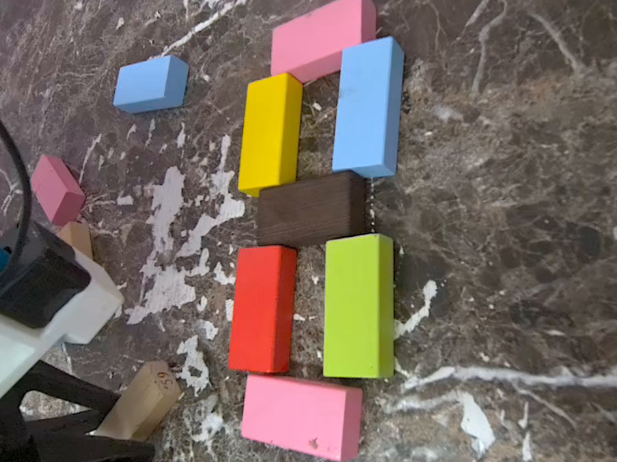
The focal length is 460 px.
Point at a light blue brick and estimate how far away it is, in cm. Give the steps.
Position in the image: (372, 62)
Edge pixels: (363, 175), (373, 41)
Apparent size = √((373 - 363)² + (175 - 41)²) = 134 px
Physical size ≈ 6.3 cm
Depth = focal length · physical size / apparent size = 460 · 6.3 / 134 = 21.6 cm
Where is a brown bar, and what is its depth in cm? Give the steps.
Position in the image: (312, 213)
Edge pixels: (304, 180), (318, 244)
Apparent size = √((318 - 304)² + (244 - 180)²) = 66 px
Physical size ≈ 3.2 cm
Depth = focal length · physical size / apparent size = 460 · 3.2 / 66 = 22.3 cm
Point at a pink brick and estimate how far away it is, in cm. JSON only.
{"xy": [298, 415], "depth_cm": 21.5}
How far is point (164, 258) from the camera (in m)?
0.306
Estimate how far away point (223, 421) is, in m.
0.259
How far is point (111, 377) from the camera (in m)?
0.315
